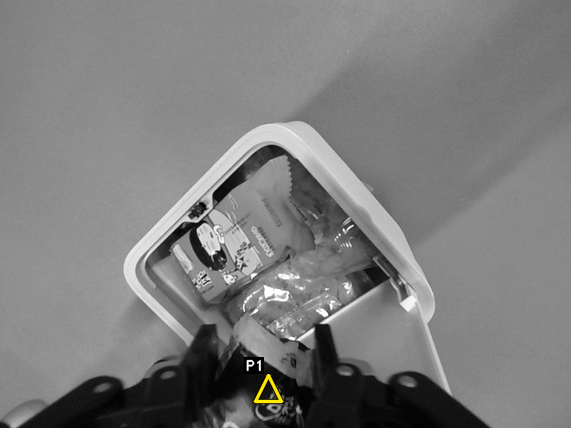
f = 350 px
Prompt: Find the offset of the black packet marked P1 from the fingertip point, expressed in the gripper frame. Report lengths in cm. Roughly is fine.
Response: 0 right, 0 down, 4 back

